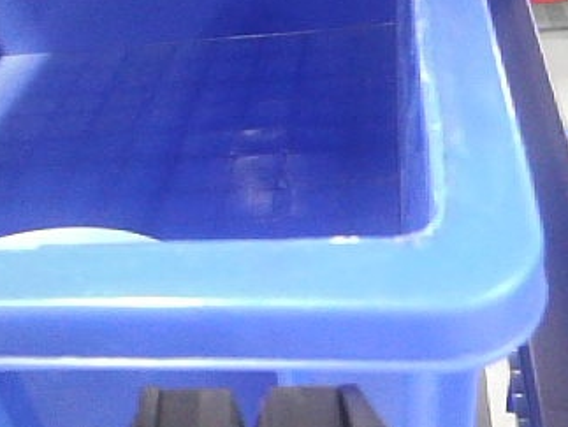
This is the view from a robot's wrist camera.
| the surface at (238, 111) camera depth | 20.6 inches |
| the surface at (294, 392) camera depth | 4.2 inches |
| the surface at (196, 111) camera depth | 20.9 inches |
